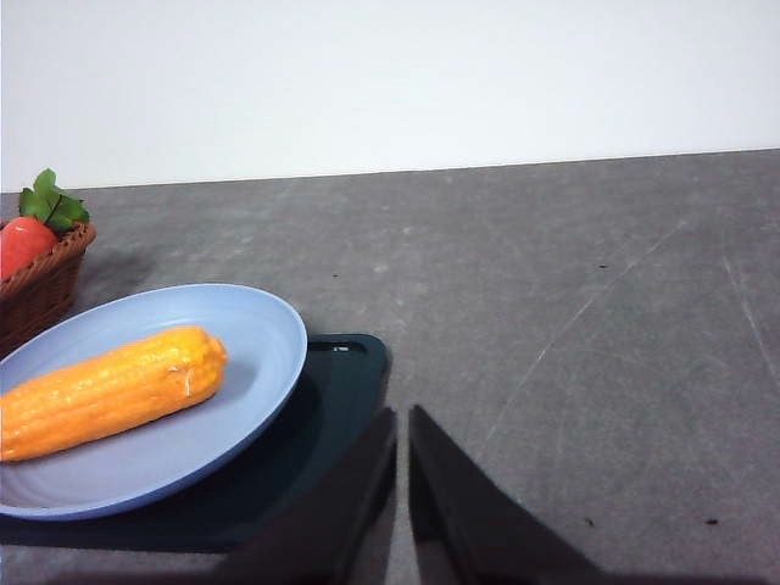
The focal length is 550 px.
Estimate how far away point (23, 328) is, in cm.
41.5
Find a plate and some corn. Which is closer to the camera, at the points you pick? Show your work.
Plate: at (263, 328), depth ~ 37.6 cm
Corn: at (107, 393), depth ~ 29.2 cm
Compare the depths: 29.2 < 37.6
Answer: corn
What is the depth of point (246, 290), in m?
0.39
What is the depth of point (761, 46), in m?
0.59
